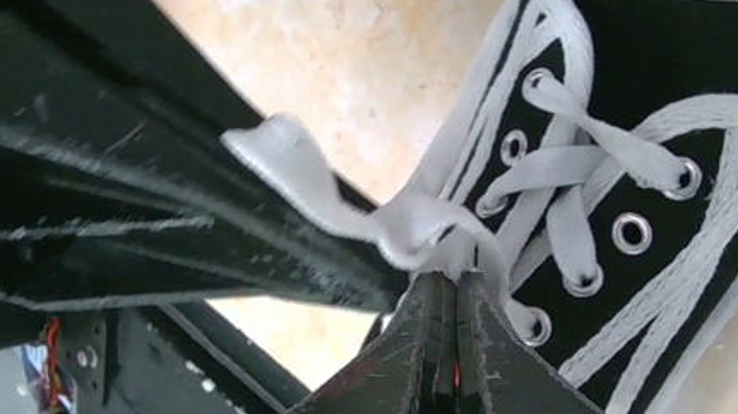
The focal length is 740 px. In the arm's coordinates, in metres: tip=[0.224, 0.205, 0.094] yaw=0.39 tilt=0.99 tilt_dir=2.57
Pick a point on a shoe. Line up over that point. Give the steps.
Shoe: at (694, 74)
Where the gripper would land: (519, 270)
Error right in the picture ~ 0.033 m
Error up in the picture ~ 0.044 m
Picture right, in the arm's axes = (cos(yaw), sin(yaw)) = (cos(0.39), sin(0.39)) = (0.925, 0.380)
Picture up, in the arm's axes = (-sin(yaw), cos(yaw)) = (-0.380, 0.925)
Move = error right * picture right + error up * picture up = 0.033 * (0.925, 0.380) + 0.044 * (-0.380, 0.925) = (0.014, 0.053) m
Target = tip + move = (0.224, 0.205) + (0.014, 0.053) = (0.238, 0.258) m
Distance to move = sqrt(0.014**2 + 0.053**2) = 0.055 m
Lined up already (within 0.02 m)? 0.055 >= 0.02, so no
